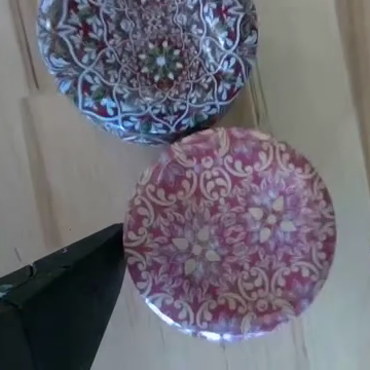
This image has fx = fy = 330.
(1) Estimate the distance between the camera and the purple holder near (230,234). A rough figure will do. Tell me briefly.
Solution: The depth is 4 inches.
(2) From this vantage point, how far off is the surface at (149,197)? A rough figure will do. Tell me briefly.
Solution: 4 inches, roughly.
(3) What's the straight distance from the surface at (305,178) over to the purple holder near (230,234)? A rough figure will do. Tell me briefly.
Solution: Somewhere around 1 inch.
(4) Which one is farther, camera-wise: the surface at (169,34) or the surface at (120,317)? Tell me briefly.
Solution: Looks like the surface at (120,317).
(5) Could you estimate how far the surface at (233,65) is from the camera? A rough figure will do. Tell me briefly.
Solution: 4 inches, roughly.
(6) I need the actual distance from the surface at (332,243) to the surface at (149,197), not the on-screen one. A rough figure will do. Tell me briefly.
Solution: roughly 2 inches
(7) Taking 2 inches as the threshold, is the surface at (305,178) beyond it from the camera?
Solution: Yes
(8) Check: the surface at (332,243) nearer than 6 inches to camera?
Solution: Yes
